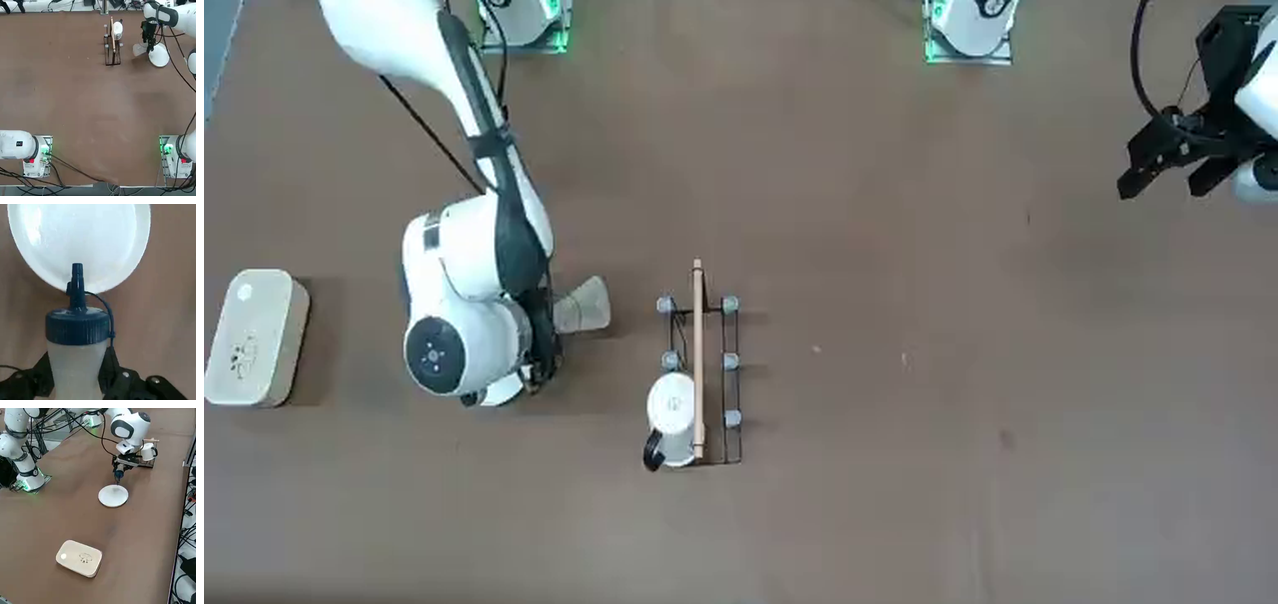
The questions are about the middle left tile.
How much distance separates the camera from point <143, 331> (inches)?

12.1

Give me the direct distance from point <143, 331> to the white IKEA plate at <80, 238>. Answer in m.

0.202

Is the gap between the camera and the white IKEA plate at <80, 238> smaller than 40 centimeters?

Yes

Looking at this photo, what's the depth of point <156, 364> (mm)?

347

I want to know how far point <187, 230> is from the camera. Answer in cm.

28.8

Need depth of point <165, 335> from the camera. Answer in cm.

33.4

